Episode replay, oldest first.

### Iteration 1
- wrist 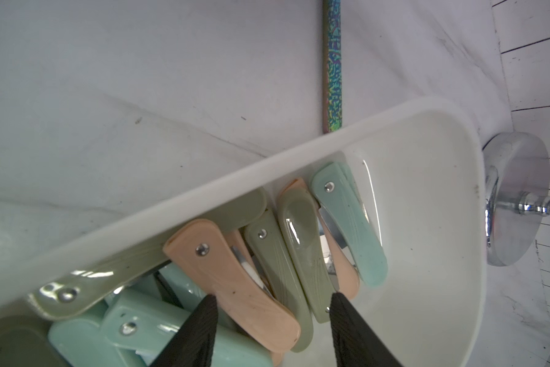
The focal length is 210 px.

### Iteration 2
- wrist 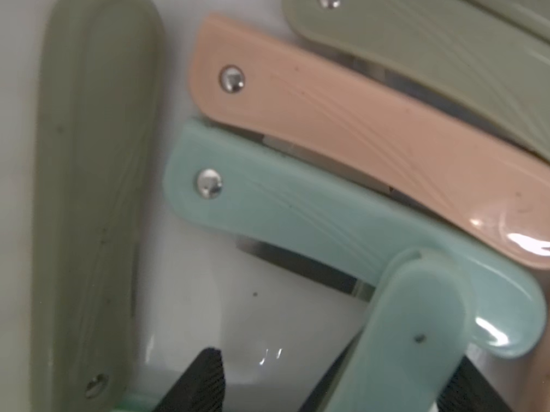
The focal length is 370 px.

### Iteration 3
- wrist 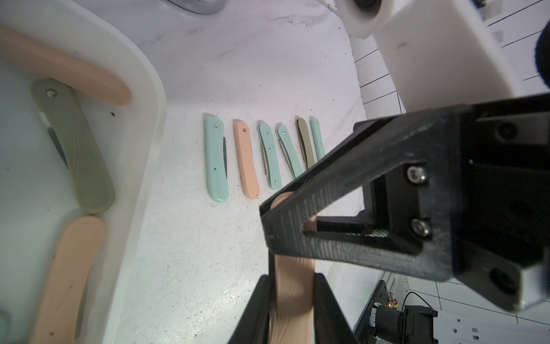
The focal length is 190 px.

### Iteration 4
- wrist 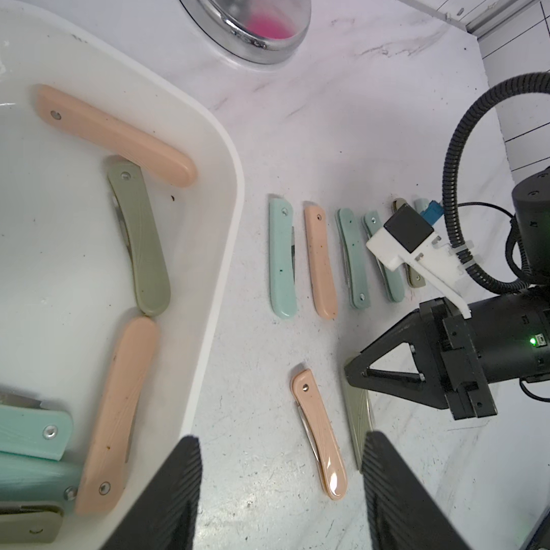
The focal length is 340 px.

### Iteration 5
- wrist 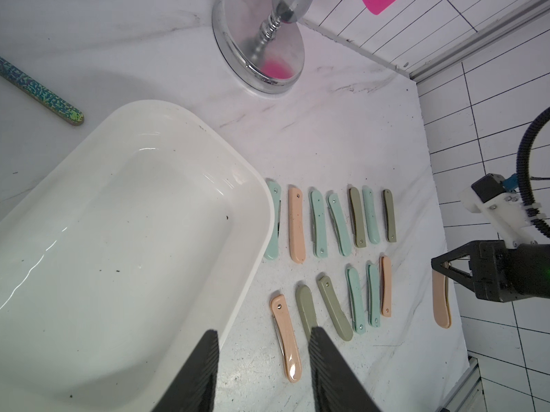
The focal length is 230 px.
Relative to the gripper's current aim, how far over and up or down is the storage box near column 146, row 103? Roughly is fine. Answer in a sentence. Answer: Pointing the fingers straight at the storage box near column 146, row 103 calls for a shift of 0.09m to the left and 0.07m up.
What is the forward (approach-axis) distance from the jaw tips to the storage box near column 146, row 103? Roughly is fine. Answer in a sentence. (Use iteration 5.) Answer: The forward distance from the fingertips along the approach axis to the storage box near column 146, row 103 is 0.14m.
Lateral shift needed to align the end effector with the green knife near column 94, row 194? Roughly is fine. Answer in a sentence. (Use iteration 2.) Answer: The TCP must translate sideways to align with the green knife near column 94, row 194, by 0.05m to the left.
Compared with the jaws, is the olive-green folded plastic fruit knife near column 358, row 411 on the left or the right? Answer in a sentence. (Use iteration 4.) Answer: To line up with the olive-green folded plastic fruit knife near column 358, row 411, the gripper must shift right.
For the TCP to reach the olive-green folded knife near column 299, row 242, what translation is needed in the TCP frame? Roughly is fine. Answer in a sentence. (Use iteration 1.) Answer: The TCP reaches the olive-green folded knife near column 299, row 242 after a tool-frame translation of 0.02m to the right, 0.00m up and 0.03m forward.
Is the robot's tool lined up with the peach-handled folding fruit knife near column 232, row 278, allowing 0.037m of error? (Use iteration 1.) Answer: yes
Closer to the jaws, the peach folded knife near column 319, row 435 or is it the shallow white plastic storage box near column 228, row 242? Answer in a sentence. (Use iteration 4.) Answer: Looking at the peach folded knife near column 319, row 435 and the shallow white plastic storage box near column 228, row 242, the one closer to the robot's fingers is the shallow white plastic storage box.
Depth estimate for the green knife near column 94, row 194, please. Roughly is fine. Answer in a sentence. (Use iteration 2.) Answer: Measured from the camera, the green knife near column 94, row 194 is 0.08m away.
